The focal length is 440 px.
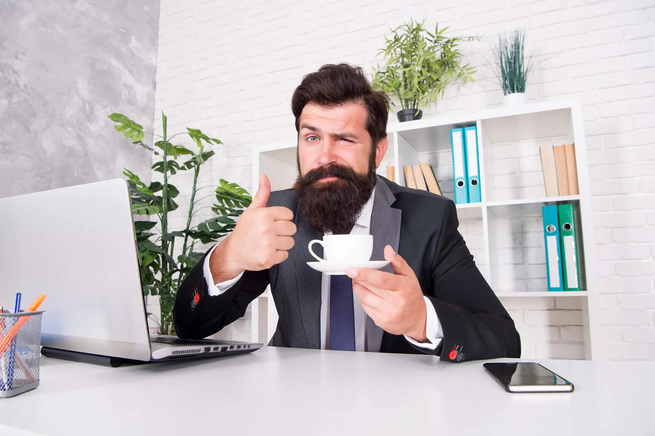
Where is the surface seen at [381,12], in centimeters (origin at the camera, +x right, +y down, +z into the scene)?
(34, -129, 276)

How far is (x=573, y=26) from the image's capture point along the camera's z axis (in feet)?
7.52

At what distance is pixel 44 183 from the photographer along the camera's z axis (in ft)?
8.48

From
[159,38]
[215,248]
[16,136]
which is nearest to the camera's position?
[215,248]

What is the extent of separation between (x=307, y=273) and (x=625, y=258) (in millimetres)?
1665

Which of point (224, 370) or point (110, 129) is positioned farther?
point (110, 129)

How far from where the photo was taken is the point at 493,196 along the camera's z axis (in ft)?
7.74

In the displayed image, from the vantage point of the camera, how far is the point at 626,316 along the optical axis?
2072 mm

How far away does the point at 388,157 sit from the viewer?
254cm

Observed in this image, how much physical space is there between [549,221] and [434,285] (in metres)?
0.98

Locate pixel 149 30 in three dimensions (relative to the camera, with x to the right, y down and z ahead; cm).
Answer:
(-142, -149, 350)

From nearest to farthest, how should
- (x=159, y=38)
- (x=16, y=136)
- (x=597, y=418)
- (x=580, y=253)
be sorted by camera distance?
(x=597, y=418) < (x=580, y=253) < (x=16, y=136) < (x=159, y=38)

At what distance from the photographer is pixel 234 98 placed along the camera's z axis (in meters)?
3.23

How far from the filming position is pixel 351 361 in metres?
0.84

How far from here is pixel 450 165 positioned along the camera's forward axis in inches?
97.0

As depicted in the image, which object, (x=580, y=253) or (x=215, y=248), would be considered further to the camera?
(x=580, y=253)

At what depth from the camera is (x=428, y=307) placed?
86 centimetres

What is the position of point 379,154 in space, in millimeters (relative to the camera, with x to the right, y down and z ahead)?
(203, -246, 1713)

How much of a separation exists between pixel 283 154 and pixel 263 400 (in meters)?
2.14

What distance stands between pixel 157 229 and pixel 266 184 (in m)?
2.40

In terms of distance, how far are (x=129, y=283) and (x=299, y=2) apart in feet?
9.28

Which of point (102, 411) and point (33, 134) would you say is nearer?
point (102, 411)

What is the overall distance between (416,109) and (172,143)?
6.71 feet
